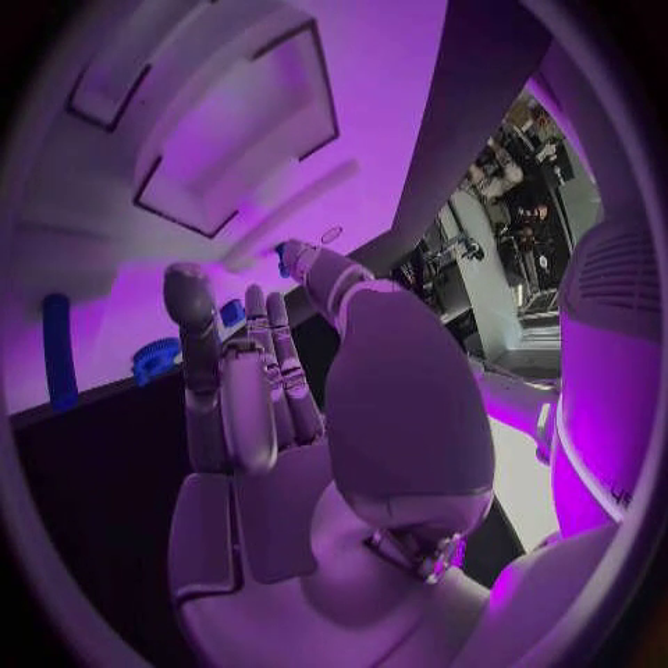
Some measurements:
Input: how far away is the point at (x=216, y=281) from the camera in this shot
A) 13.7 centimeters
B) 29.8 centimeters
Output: A
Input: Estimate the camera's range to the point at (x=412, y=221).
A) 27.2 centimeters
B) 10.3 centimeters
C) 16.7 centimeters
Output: A
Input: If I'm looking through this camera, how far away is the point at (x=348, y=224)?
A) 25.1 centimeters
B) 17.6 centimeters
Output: B
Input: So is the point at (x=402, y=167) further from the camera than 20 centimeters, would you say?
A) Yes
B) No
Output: B
